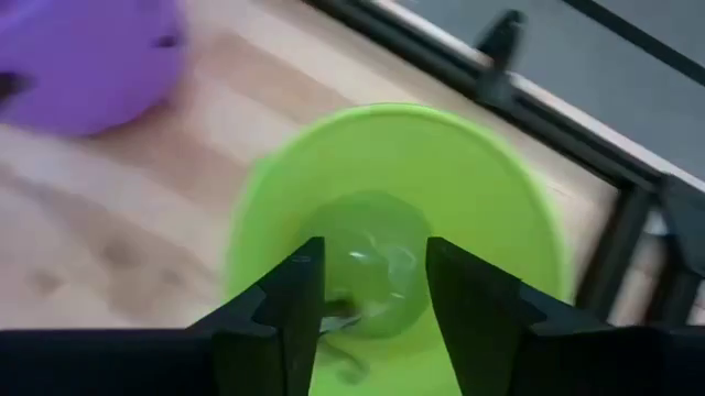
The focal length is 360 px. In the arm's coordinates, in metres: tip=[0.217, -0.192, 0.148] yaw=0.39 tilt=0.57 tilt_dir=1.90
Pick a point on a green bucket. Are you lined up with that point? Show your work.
Green bucket: at (446, 193)
Spot straight below the gripper: (359, 264)
Offset right in the image ≈ 0.045 m
Offset up in the image ≈ 0.039 m
Image right, in the arm's axes = (cos(yaw), sin(yaw)) = (cos(0.39), sin(0.39)) = (0.925, 0.380)
Image up, in the arm's axes = (-sin(yaw), cos(yaw)) = (-0.380, 0.925)
Move = offset right × image right + offset up × image up = 0.045 × (0.925, 0.380) + 0.039 × (-0.380, 0.925) = (0.027, 0.053) m
Target = tip + move = (0.217, -0.192) + (0.027, 0.053) = (0.244, -0.139) m
Length of the move = √(0.027² + 0.053²) = 0.059 m
Lined up (within 0.02 m)? 0.059 ≥ 0.02, so no
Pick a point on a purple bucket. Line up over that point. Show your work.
Purple bucket: at (91, 51)
Spot straight below the gripper: (359, 264)
Offset right in the image ≈ -0.135 m
Offset up in the image ≈ 0.100 m
Image right, in the arm's axes = (cos(yaw), sin(yaw)) = (cos(0.39), sin(0.39)) = (0.925, 0.380)
Image up, in the arm's axes = (-sin(yaw), cos(yaw)) = (-0.380, 0.925)
Move = offset right × image right + offset up × image up = -0.135 × (0.925, 0.380) + 0.100 × (-0.380, 0.925) = (-0.163, 0.041) m
Target = tip + move = (0.217, -0.192) + (-0.163, 0.041) = (0.054, -0.151) m
Length of the move = √((-0.163)² + 0.041²) = 0.168 m
Lined up before the move (within 0.02 m)? 0.168 ≥ 0.02, so no
